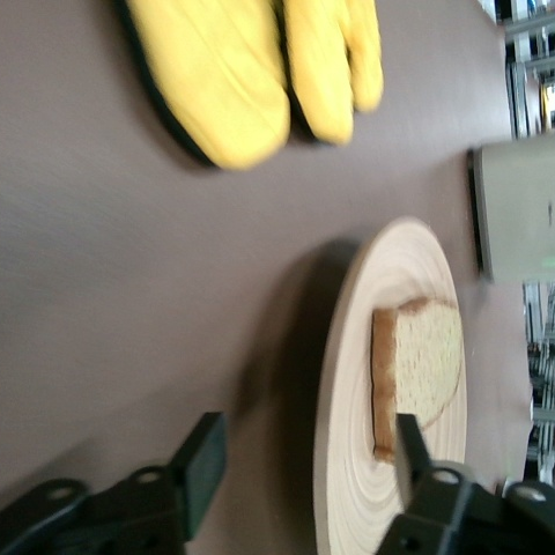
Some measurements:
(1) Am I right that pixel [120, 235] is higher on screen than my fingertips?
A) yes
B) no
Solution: A
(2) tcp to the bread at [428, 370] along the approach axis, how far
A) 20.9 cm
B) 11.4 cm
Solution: A
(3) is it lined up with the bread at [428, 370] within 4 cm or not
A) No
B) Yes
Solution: A
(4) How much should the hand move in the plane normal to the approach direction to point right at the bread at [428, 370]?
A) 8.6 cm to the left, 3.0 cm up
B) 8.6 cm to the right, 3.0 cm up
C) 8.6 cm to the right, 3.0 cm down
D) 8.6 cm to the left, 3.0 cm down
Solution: C
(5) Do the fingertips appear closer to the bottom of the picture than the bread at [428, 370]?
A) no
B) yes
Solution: B
